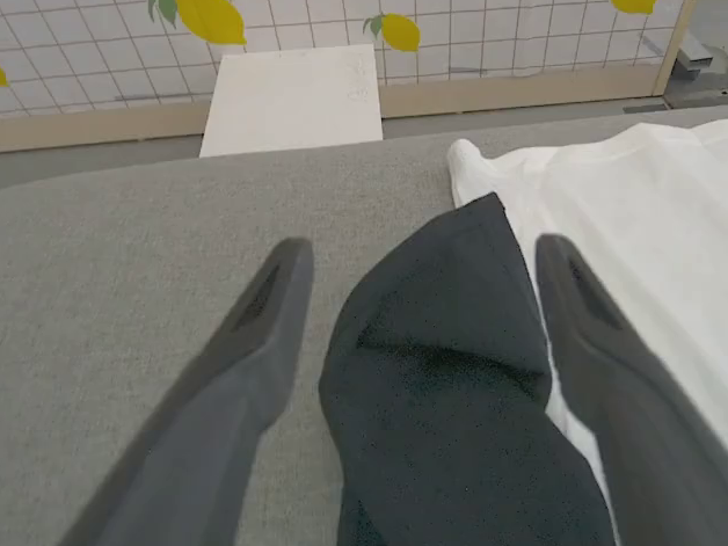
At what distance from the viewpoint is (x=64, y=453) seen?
10.00 inches

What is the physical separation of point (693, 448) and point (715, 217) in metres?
0.266

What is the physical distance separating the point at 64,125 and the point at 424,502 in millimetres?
904

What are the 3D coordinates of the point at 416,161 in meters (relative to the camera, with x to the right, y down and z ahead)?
(0.032, -0.069, 0.345)

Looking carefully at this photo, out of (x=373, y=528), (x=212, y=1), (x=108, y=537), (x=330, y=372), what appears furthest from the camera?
(x=212, y=1)

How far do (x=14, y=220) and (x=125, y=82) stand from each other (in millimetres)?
560

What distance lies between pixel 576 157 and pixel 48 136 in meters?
0.874

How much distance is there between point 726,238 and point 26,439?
1.124ft

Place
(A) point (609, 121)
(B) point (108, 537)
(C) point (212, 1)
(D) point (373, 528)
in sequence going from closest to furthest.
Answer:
1. (B) point (108, 537)
2. (D) point (373, 528)
3. (A) point (609, 121)
4. (C) point (212, 1)

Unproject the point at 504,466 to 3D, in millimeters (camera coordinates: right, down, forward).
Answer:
(52, 71, 213)

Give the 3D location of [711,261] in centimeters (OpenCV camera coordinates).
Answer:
(17.1, -0.5, 26.8)

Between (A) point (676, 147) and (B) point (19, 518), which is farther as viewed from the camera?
(A) point (676, 147)

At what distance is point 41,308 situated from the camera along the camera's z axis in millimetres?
306

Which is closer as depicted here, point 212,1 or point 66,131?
point 212,1

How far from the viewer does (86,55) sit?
79.6cm

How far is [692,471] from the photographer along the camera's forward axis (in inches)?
2.55

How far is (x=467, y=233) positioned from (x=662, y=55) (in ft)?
2.619

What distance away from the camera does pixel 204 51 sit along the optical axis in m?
0.799

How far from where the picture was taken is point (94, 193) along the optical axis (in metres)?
0.361

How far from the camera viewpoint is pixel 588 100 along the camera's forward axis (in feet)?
2.934

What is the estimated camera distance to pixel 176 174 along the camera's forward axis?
1.192 feet

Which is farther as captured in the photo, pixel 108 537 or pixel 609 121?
pixel 609 121

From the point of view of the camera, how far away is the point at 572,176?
314 millimetres
